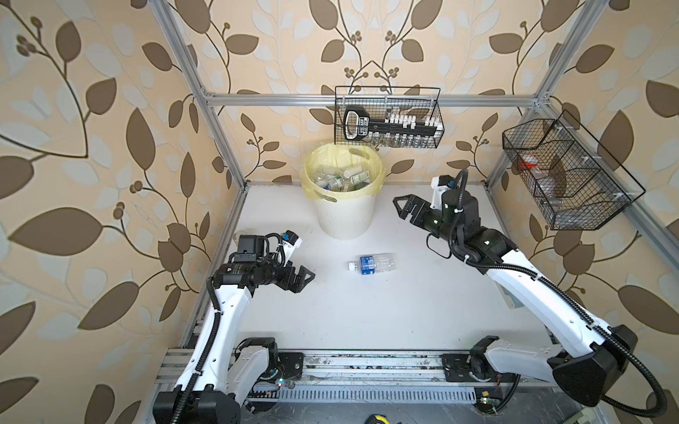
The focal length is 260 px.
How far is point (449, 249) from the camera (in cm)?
54.7
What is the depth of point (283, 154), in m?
1.133
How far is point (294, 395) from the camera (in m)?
0.714
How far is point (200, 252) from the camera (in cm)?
94.6
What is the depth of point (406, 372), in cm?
74.4
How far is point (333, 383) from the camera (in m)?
0.730
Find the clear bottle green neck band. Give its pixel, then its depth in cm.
(363, 177), 95.7 cm
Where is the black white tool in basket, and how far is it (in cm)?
(358, 125), 84.8 cm
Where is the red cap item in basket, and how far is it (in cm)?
(530, 162), 81.7 cm
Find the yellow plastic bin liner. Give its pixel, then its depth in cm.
(341, 155), 99.4 cm
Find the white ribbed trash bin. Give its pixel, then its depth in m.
(346, 218), 0.919 m
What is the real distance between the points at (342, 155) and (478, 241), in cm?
61.6
